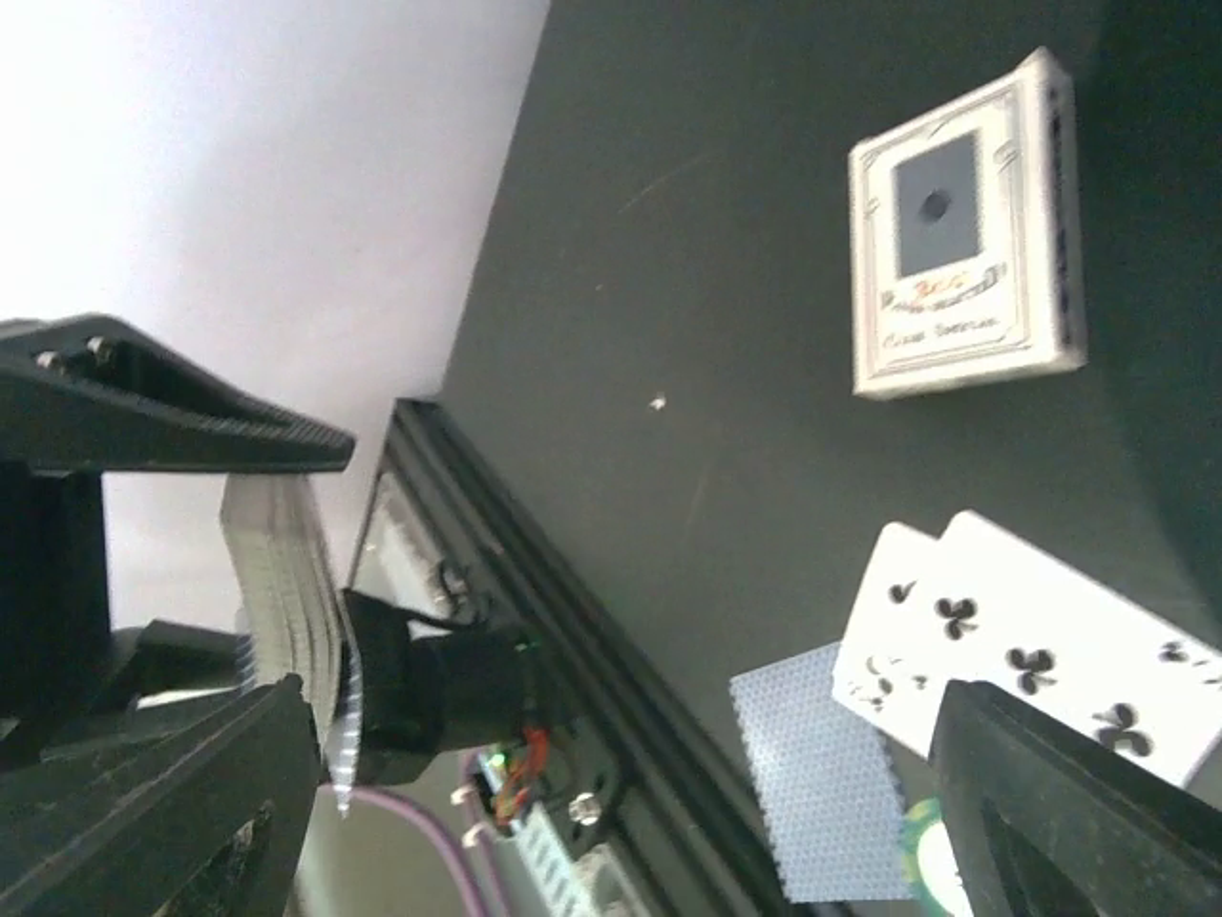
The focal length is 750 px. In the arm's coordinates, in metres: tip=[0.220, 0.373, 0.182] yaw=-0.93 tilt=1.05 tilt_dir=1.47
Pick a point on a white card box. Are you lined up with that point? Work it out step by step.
White card box: pixel (965, 191)
Where the gripper would land if lowered straight down: (1139, 649)
Error right in the picture ≈ -0.025 m
Error up in the picture ≈ 0.136 m
Picture right, in the arm's axes = (cos(yaw), sin(yaw)) = (cos(-0.93), sin(-0.93)) = (0.598, -0.802)
Picture up, in the arm's axes = (-sin(yaw), cos(yaw)) = (0.802, 0.598)
Move = error right × picture right + error up × picture up = -0.025 × (0.598, -0.802) + 0.136 × (0.802, 0.598) = (0.094, 0.101) m
Target = tip + move = (0.220, 0.373) + (0.094, 0.101) = (0.314, 0.474) m
Distance to move = √(0.094² + 0.101²) = 0.138 m
Lined up (within 0.02 m)? 0.138 ≥ 0.02, so no
